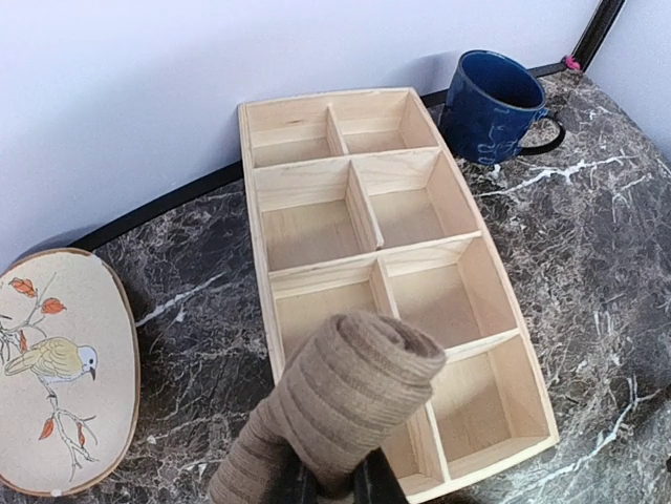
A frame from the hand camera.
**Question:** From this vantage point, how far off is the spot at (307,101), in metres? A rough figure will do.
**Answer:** about 0.29m

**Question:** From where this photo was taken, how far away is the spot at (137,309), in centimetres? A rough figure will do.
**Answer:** about 25cm

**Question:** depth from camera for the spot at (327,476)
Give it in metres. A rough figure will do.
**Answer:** about 0.07m

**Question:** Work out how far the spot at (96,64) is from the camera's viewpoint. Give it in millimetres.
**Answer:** about 180mm

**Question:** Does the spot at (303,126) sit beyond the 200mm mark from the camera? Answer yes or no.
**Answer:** yes

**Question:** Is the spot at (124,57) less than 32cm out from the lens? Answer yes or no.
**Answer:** yes

